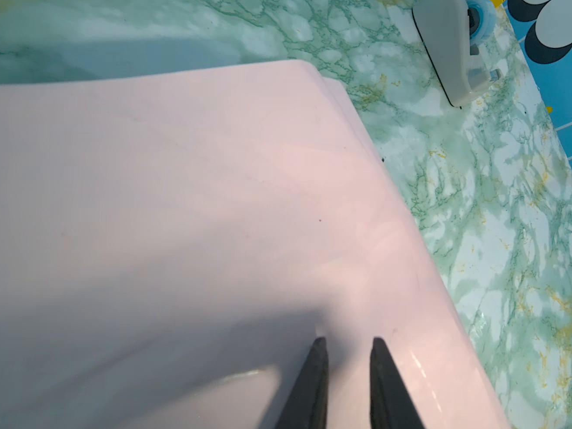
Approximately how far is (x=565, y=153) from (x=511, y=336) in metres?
0.365

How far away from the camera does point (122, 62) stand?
6.50 inches

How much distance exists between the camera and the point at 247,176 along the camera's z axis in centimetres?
11.0

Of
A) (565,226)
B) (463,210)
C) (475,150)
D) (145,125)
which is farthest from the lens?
(565,226)

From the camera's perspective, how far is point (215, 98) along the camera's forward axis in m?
0.119

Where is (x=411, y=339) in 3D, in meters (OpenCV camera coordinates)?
(0.050, 0.046, 0.113)

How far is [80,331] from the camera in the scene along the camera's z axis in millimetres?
88

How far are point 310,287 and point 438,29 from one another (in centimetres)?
30.4

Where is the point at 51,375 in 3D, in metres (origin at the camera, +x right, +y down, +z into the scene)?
(-0.054, 0.035, 0.085)

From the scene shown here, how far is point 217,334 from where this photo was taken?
3.78 inches

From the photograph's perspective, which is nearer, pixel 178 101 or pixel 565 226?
pixel 178 101

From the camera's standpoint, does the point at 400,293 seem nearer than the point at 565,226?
Yes

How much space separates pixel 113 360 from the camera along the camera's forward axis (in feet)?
0.291

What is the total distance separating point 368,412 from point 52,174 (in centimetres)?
11.6

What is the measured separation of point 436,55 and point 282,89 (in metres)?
0.251

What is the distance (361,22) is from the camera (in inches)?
9.99

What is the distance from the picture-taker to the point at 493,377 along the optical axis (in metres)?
0.239

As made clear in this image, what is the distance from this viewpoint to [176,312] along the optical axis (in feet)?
0.308

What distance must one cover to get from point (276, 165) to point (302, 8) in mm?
178

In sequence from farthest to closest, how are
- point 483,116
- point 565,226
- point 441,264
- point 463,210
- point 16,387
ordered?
point 565,226 > point 483,116 > point 463,210 > point 441,264 > point 16,387

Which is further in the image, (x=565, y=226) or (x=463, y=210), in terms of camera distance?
(x=565, y=226)

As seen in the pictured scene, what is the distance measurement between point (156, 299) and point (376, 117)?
210 mm

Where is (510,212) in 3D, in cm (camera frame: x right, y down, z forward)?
(26.5, 0.0, 30.2)
